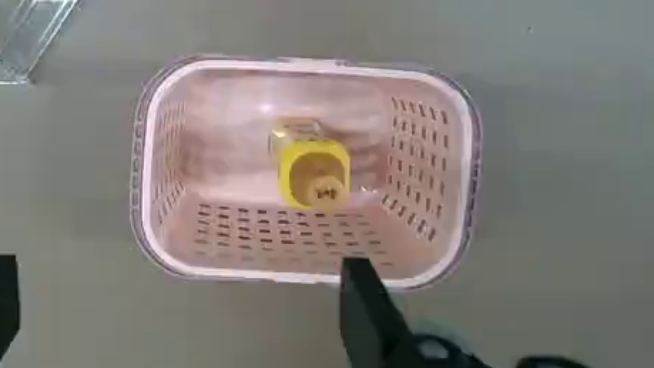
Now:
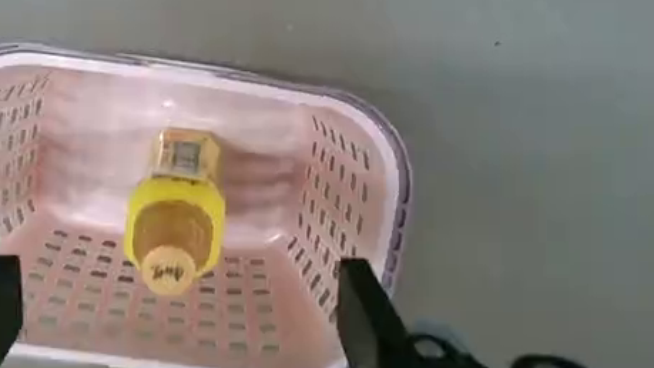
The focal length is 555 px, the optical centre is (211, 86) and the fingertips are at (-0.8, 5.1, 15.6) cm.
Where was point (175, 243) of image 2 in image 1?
[328, 175]
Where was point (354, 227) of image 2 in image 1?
[439, 169]
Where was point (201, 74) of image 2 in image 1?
[326, 64]
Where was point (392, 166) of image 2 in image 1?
[467, 116]
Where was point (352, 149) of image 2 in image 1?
[431, 112]
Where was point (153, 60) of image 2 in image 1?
[290, 59]
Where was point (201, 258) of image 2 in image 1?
[344, 186]
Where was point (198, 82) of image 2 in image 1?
[323, 69]
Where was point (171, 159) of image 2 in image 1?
[296, 132]
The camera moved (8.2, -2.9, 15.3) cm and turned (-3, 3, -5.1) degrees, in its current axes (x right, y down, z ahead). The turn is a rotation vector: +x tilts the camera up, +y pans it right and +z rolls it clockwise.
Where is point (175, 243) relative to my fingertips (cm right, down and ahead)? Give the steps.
In image 1: (328, 175)
Lens distortion: small
Without the rotation = (328, 175) rotated by (3, -3, 5.1) degrees = (290, 153)
Shift in x = 290 − 175 = 115 px
Pixels from centre = 290 − 211 = 79 px
Depth = (focal length × move right − pixels from centre × move ahead) ÷ shift = (555 × 8.2 − 79 × 15.3) ÷ 115 = (4551 − 1208.7) ÷ 115 = 3342.3 ÷ 115 = 29.1 cm
Right of the camera = (x − centre x) × depth ÷ focal length = (175 − 211) × 29.1 ÷ 555 = -1.9 cm
Down from the camera = (y − centre y) × depth ÷ focal length = (243 − 86) × 29.1 ÷ 555 = 8.2 cm
Offset = (right, down, depth) − fingertips = (-1.9, 8.2, 29.1) − (-0.8, 5.1, 15.6) = (-1.1, 3.1, 13.5) cm
Between the fingers? no
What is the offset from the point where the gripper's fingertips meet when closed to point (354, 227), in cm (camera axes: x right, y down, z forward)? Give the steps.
In image 1: (439, 169)
Lens distortion: small
Without the rotation = (439, 169) rotated by (3, -3, 5.1) degrees = (398, 156)
Shift in y = 156 − 227 = -71 px
Pixels from centre = 156 − 86 = 70 px
Depth = (focal length × move down − pixels from centre × move ahead) ÷ shift = (555 × (-2.9) − 70 × 15.3) ÷ (-71) = (-1609.5 − 1071) ÷ (-71) = -2680.5 ÷ (-71) = 37.8 cm
Right of the camera = (x − centre x) × depth ÷ focal length = (354 − 211) × 37.8 ÷ 555 = 9.7 cm
Down from the camera = (y − centre y) × depth ÷ focal length = (227 − 86) × 37.8 ÷ 555 = 9.6 cm
Offset = (right, down, depth) − fingertips = (9.7, 9.6, 37.8) − (-0.8, 5.1, 15.6) = (10.5, 4.5, 22.2) cm
Between the fingers? no
